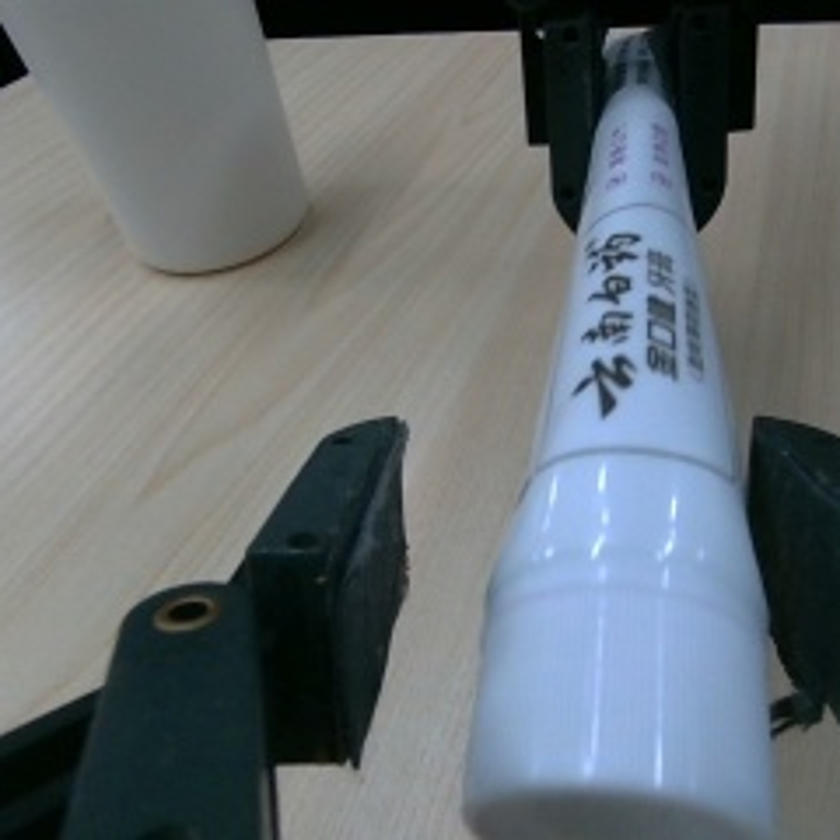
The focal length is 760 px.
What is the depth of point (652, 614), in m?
0.06
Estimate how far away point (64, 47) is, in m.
0.22
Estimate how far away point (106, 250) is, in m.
0.30
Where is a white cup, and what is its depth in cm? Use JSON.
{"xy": [152, 68], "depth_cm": 22.5}
